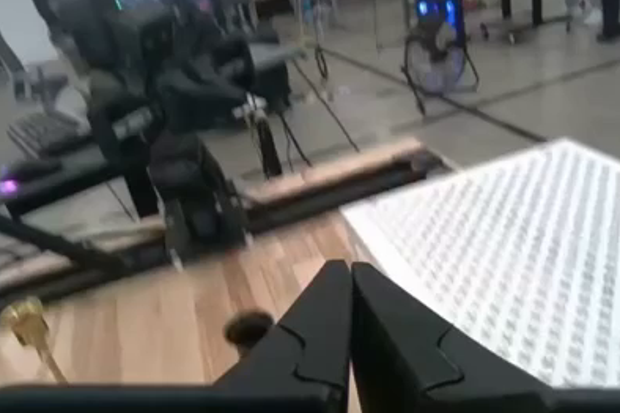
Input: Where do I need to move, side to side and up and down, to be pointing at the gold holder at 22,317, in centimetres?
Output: left: 23.5 cm, then down: 18.1 cm
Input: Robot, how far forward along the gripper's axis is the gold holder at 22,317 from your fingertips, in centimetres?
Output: 25.1 cm
